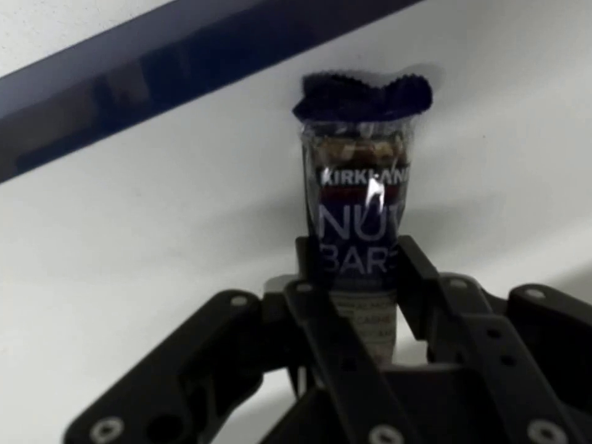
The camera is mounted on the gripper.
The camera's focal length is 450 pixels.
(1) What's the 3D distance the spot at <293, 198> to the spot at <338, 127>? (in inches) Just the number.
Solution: 1.8
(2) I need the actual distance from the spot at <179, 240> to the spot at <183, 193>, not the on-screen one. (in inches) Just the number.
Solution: 0.9
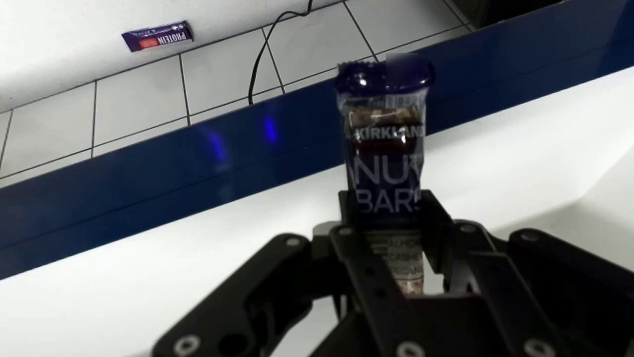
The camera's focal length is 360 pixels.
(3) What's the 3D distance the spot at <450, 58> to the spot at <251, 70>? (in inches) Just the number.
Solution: 23.7
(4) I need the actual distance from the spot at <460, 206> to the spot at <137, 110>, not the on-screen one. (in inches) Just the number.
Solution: 27.4
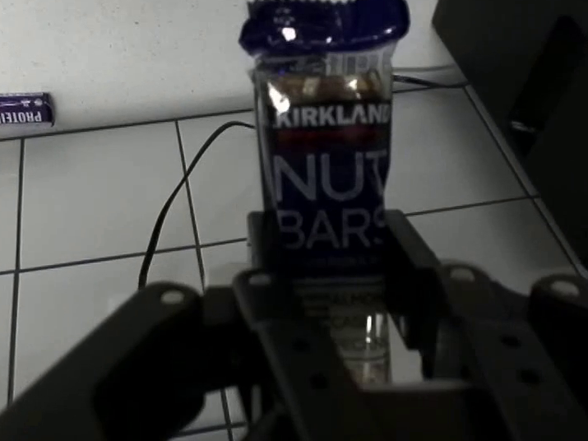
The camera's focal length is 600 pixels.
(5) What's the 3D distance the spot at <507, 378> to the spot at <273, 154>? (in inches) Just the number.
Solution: 2.9
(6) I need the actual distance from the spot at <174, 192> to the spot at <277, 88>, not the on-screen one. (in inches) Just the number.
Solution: 23.3
